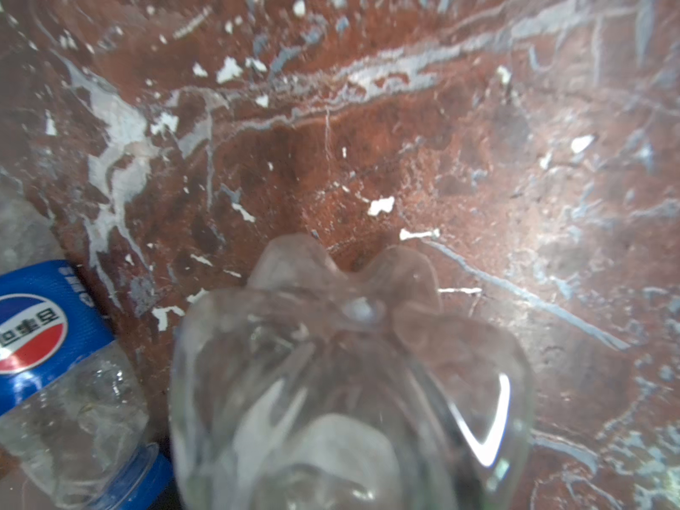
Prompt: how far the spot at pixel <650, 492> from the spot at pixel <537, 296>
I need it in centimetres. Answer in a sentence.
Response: Measured in 3D, the distance from the spot at pixel <650, 492> to the spot at pixel <537, 296> is 7.2 cm.

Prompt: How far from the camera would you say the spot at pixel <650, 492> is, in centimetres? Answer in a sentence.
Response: The estimated depth of the spot at pixel <650, 492> from the camera is 10.1 cm.

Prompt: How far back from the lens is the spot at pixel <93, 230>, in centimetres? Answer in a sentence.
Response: The depth of the spot at pixel <93, 230> is 12.0 cm.

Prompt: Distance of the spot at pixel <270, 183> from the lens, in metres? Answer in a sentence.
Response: Measured from the camera, the spot at pixel <270, 183> is 0.101 m away.

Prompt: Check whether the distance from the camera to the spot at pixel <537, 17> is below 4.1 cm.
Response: No

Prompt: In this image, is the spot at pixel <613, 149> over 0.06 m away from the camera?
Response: Yes

